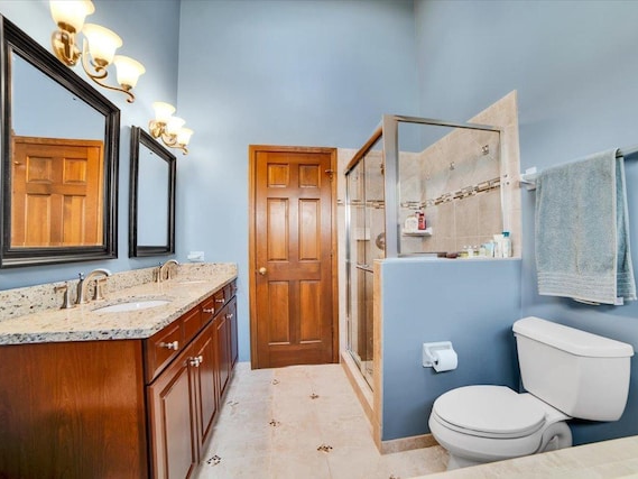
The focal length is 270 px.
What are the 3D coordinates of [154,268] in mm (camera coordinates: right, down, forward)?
(-1188, 211, 2046)

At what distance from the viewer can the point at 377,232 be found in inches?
82.0

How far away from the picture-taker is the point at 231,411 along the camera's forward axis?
1.91m

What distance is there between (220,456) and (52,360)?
1071mm

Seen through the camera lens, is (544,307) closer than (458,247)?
Yes

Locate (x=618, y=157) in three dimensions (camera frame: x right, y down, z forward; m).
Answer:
(1.21, -0.33, 1.02)

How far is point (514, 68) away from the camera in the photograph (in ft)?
5.26

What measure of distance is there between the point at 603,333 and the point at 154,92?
3.11 metres

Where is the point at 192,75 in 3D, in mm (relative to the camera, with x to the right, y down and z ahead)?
(-1162, -1518, 2585)

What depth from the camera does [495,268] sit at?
152 cm

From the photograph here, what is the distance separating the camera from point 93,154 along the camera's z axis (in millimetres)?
1459

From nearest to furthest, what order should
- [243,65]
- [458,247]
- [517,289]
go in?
[517,289] < [458,247] < [243,65]

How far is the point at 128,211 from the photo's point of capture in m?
1.77

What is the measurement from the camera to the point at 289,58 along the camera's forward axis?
2669 mm

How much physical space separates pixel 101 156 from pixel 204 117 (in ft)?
4.19

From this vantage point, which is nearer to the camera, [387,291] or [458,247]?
[387,291]

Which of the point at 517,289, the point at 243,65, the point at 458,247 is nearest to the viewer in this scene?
the point at 517,289

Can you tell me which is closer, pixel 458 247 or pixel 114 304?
pixel 114 304

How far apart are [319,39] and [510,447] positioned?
3349 mm

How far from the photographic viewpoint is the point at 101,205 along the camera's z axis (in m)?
1.50

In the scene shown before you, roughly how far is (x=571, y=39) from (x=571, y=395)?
1.65m

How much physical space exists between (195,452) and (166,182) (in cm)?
190

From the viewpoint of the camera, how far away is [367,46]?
275 cm
